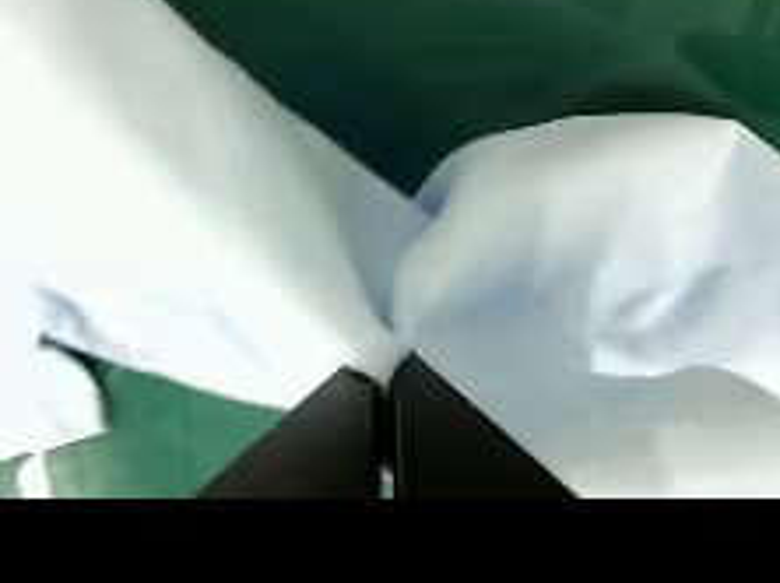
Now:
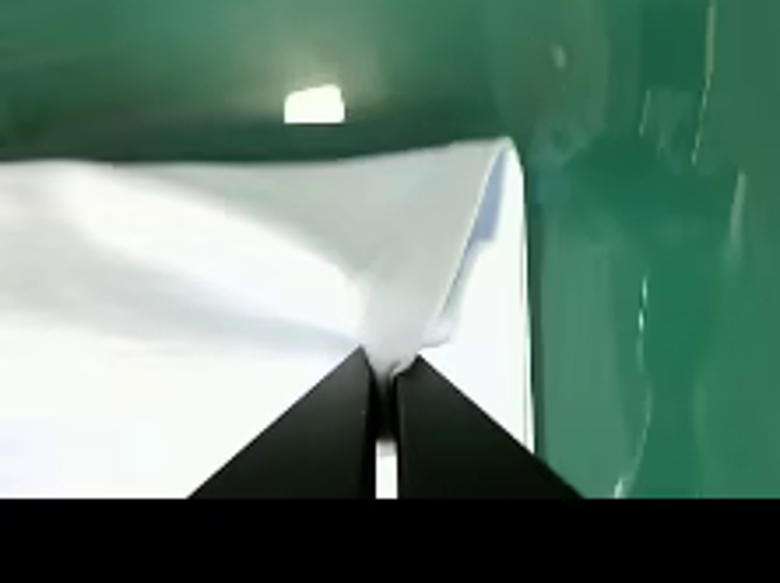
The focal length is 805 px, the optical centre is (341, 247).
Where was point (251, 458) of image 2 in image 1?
on the gripper
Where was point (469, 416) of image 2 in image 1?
on the gripper
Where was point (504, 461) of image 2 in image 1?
on the gripper
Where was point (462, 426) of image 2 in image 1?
on the gripper
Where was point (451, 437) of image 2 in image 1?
on the gripper
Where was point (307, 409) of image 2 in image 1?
on the gripper
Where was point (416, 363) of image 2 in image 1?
on the gripper
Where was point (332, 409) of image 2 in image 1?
on the gripper
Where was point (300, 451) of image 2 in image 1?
on the gripper
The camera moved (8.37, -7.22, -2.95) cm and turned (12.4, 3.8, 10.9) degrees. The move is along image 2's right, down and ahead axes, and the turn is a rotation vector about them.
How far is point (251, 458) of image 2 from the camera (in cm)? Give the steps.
Match in image 1: it moves with the camera, so can't triangulate
Depth by eye ≈ 11.5 cm
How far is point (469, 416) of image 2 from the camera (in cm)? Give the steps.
Match in image 1: it moves with the camera, so can't triangulate
Depth by eye ≈ 12.8 cm
